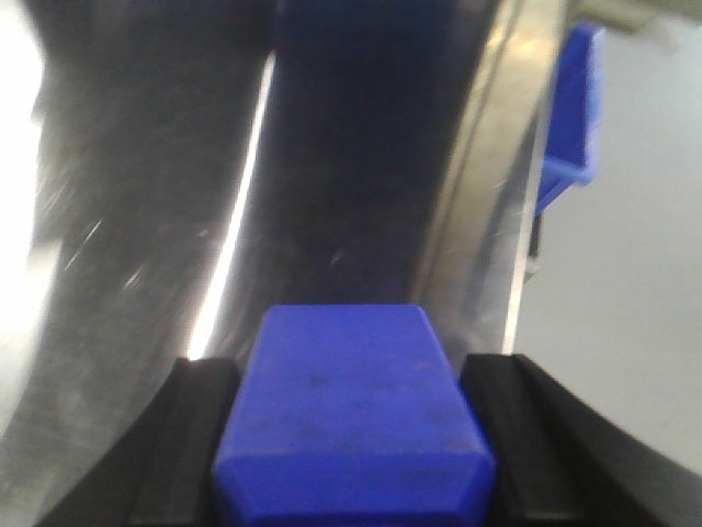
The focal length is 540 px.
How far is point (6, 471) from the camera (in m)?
0.226
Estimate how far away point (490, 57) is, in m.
0.360
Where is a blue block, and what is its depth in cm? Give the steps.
Location: (352, 430)
Edge pixels: (230, 416), (472, 416)
Span in pixels = 472 − 230 = 242 px
Real span ≈ 3.7 cm
Distance from the camera = focal length × real span ÷ span in pixels = 540 × 3.7 ÷ 242 = 8.3 cm
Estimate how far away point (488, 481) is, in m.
0.077
